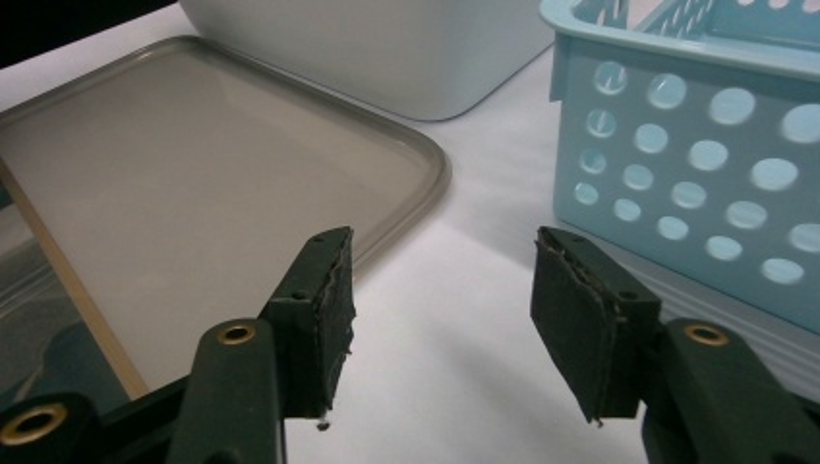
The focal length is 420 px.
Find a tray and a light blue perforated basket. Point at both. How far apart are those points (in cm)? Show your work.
Tray: pixel (186, 161), depth ≈ 24.1 cm
Light blue perforated basket: pixel (687, 171), depth ≈ 12.1 cm
Offset in the image plane ≈ 21.0 cm
Depth offset = 24.1 - 12.1 = 12.0 cm
Straight-line distance = √(offset in the image plane² + depth offset²) = √(21.0² + 12.0²) = 24.2 cm
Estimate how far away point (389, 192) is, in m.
0.198
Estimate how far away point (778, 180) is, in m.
0.107
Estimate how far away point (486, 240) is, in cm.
17.4
